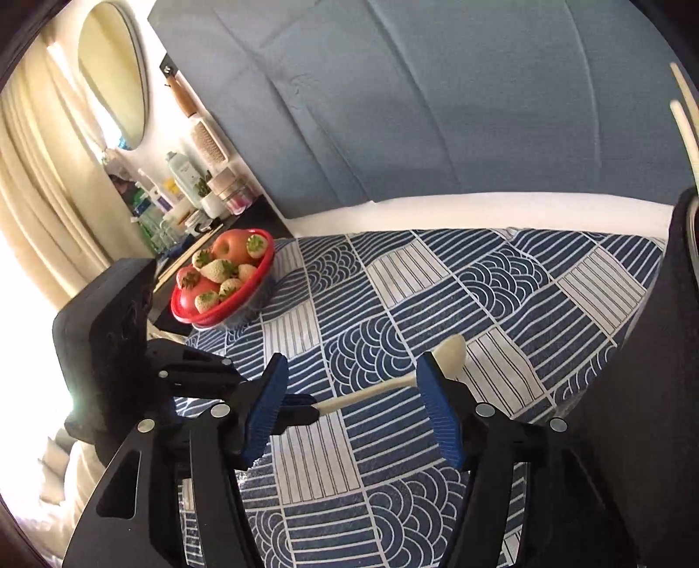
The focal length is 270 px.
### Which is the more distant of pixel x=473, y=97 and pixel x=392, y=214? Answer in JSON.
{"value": "pixel x=392, y=214"}

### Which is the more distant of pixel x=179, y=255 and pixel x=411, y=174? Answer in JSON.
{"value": "pixel x=179, y=255"}

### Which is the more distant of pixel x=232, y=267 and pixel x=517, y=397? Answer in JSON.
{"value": "pixel x=232, y=267"}

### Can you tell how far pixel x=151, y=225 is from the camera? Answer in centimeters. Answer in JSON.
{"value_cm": 72.3}

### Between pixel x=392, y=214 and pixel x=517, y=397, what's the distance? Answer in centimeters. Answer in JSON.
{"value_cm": 29.5}

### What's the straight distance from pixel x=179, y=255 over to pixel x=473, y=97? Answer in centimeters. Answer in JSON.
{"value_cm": 69.0}

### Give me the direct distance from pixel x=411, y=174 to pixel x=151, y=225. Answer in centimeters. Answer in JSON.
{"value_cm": 85.5}

